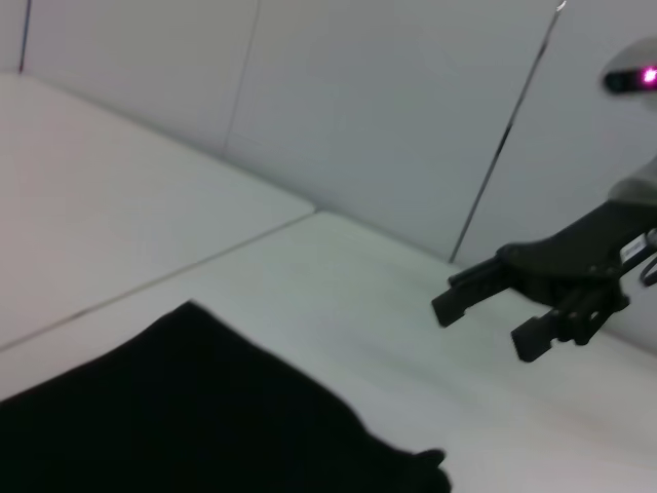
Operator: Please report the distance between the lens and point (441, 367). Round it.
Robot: The depth is 60 cm.
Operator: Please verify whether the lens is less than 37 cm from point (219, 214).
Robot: No.
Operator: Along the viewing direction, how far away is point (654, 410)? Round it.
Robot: Depth: 65 cm.
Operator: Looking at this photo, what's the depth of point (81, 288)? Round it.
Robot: Roughly 52 cm from the viewpoint.
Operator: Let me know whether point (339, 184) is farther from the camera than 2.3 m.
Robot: No.
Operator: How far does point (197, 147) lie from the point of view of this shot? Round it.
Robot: Maybe 98 cm.
